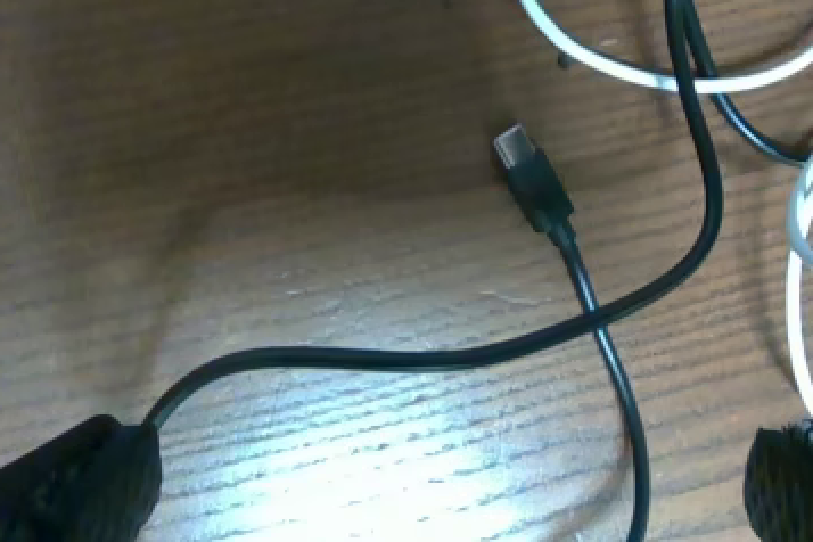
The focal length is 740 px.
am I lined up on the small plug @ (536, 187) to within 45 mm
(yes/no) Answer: yes
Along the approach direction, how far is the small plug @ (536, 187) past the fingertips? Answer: 74 mm more.
